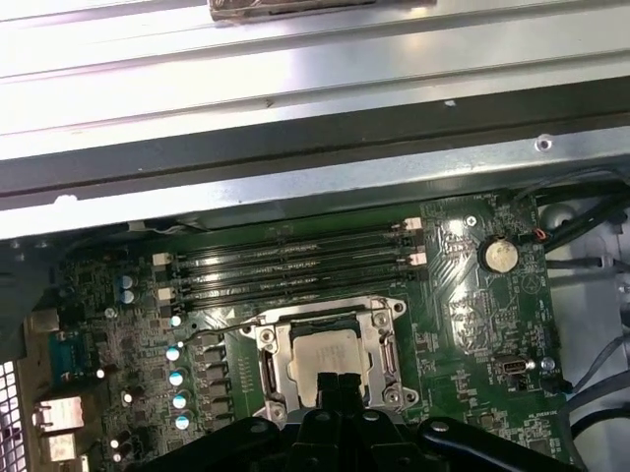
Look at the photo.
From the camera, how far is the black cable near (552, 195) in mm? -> 257
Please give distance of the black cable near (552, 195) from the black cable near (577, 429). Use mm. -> 150
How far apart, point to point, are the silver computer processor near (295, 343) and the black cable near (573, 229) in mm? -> 192
